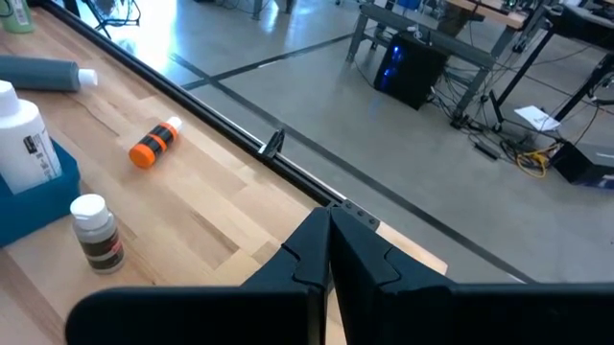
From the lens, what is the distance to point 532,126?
2.697 metres

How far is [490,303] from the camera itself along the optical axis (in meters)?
0.035

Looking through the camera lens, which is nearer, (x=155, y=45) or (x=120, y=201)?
(x=120, y=201)

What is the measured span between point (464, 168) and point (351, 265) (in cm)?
244.9

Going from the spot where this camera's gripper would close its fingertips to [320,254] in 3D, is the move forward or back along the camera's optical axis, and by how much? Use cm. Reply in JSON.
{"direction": "back", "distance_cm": 3.8}

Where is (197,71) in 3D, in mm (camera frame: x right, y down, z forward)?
(-838, -756, 2406)

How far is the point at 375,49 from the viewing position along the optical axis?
354.9 centimetres

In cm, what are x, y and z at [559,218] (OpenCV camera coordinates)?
(171.0, 33.0, 207.7)

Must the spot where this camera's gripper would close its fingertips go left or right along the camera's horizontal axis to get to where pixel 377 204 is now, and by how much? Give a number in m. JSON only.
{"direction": "right", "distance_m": 0.398}

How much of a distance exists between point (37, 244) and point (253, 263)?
238 millimetres

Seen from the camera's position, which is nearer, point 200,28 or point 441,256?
point 441,256

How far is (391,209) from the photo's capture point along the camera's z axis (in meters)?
1.772

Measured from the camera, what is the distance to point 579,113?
10.645ft

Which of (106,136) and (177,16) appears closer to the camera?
(106,136)

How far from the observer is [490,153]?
2455 millimetres

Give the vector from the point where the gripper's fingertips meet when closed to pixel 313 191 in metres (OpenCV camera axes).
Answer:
(0.001, 0.016, 0.381)

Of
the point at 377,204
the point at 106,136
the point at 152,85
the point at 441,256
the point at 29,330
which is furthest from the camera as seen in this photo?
the point at 377,204

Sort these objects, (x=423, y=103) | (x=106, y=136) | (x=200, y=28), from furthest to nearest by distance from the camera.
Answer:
1. (x=200, y=28)
2. (x=423, y=103)
3. (x=106, y=136)

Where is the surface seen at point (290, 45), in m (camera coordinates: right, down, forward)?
(-0.157, -1.260, 3.175)

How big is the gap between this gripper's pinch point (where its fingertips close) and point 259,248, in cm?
31.3

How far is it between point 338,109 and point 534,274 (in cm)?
163.0

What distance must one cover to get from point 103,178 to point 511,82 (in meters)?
3.250

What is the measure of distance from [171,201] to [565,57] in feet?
20.067

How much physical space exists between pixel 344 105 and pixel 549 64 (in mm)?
3839

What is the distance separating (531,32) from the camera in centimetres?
251.4

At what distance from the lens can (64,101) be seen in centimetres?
51.8

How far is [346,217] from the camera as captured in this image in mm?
96
